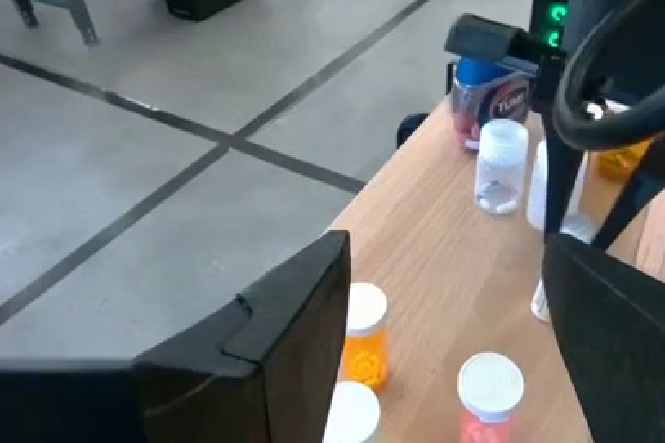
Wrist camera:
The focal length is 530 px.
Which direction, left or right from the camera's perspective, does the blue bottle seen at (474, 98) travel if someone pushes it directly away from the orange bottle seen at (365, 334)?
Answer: right
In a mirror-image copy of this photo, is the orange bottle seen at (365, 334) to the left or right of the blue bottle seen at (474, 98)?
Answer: right
